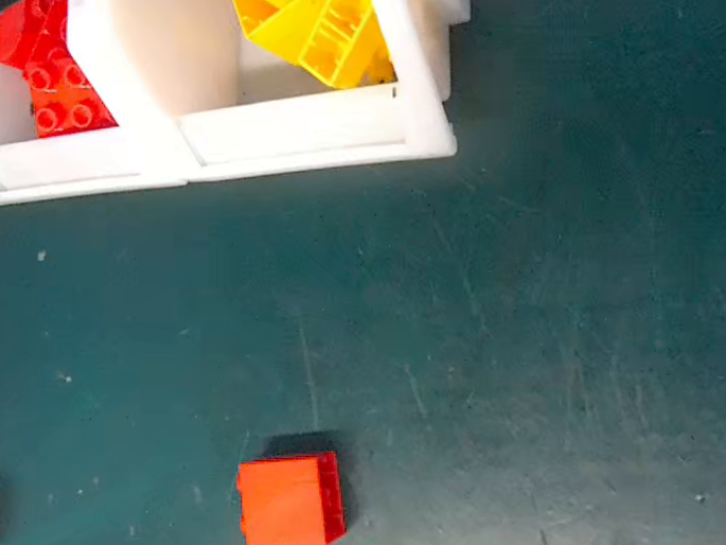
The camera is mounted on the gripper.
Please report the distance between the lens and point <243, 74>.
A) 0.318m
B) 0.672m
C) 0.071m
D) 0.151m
A
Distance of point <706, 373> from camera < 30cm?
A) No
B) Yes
B
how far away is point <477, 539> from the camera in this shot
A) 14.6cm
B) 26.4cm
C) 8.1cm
B
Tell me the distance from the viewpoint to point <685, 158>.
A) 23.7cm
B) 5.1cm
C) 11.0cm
A
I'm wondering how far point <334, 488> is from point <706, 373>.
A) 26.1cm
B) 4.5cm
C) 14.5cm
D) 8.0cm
C
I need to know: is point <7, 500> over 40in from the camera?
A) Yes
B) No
B
